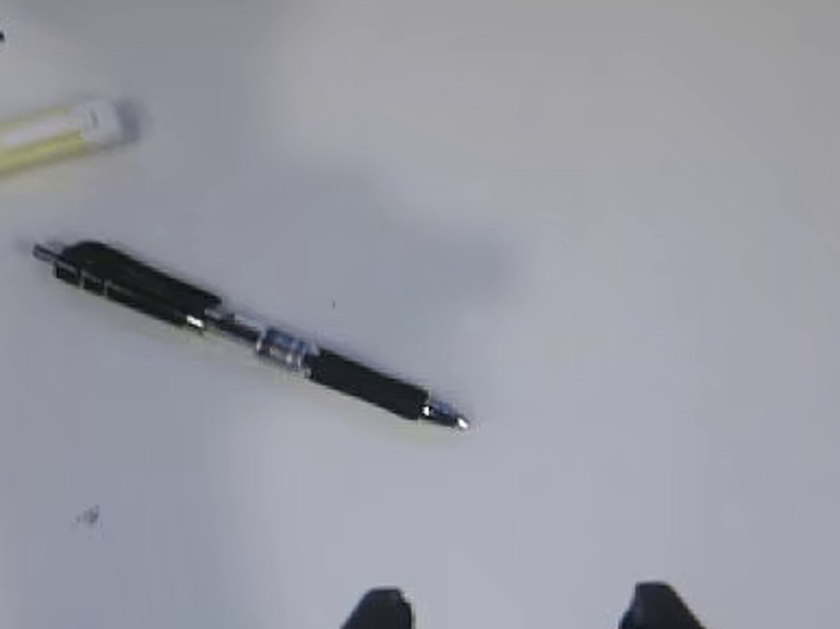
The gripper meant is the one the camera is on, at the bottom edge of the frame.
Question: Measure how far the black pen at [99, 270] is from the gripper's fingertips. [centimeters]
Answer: 26.0

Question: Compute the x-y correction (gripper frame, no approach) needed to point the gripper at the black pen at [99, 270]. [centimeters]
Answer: left 12.5; down 3.1

